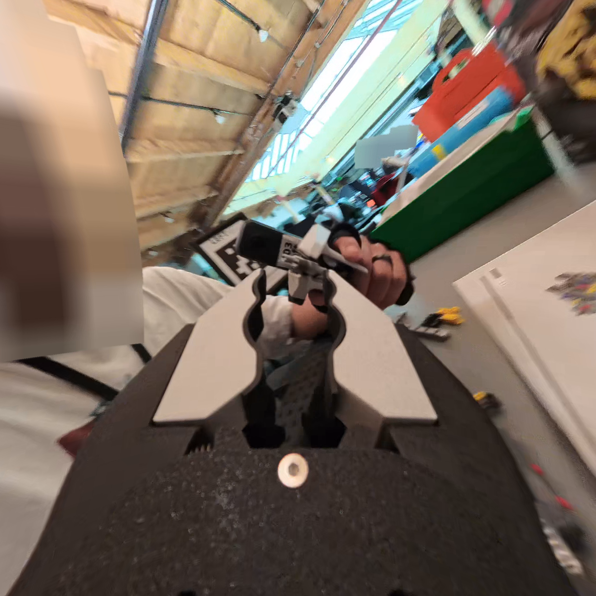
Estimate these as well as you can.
the spot at (x=391, y=15) depth from viewpoint: 480cm
depth at the spot at (x=323, y=344): 45cm
deeper of the spot at (x=162, y=34) and the spot at (x=472, y=11): The spot at (x=472, y=11)
